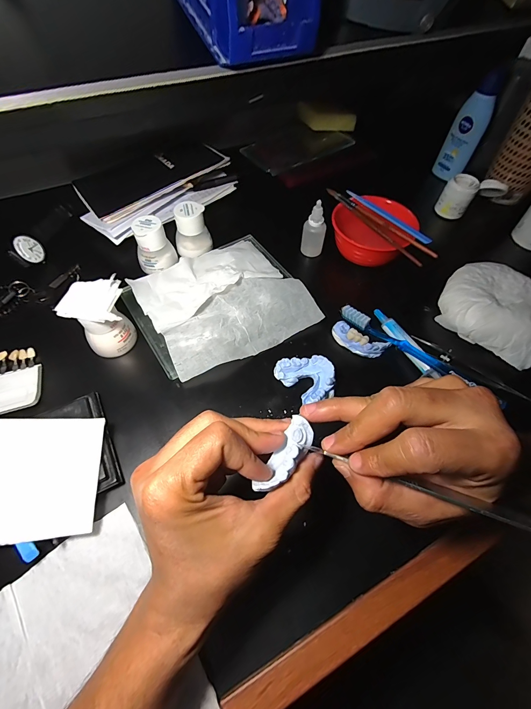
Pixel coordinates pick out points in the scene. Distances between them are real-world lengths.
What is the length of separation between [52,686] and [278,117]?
82.2 cm

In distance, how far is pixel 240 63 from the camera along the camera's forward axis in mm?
313

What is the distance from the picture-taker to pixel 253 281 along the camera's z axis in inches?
14.86

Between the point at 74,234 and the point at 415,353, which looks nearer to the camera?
the point at 415,353

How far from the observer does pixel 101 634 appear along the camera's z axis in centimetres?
22.3

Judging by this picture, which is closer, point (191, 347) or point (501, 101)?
point (191, 347)

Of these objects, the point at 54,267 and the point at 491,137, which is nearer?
the point at 54,267

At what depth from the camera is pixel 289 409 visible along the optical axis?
32.0cm

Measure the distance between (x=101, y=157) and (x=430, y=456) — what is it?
2.070ft

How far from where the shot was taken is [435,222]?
0.50 meters

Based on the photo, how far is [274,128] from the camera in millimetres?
622

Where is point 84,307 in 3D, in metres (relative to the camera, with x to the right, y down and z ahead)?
(-0.175, -0.046, 0.298)

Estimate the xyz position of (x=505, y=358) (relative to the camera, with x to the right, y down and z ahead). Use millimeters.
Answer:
(271, 5, 348)

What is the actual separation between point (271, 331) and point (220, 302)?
0.07 meters

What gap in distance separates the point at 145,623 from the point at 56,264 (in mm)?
434

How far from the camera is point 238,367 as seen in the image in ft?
1.14

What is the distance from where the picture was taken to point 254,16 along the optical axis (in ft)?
1.05

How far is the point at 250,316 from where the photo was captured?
1.186ft

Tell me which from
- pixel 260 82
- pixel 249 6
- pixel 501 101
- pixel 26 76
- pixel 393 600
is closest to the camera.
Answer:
pixel 393 600

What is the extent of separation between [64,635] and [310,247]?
1.514ft

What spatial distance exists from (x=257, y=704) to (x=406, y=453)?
206mm

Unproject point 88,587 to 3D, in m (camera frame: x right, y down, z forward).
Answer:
(-0.136, 0.179, 0.236)

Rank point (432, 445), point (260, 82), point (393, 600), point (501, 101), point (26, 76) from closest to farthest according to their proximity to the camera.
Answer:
point (432, 445) → point (393, 600) → point (26, 76) → point (501, 101) → point (260, 82)
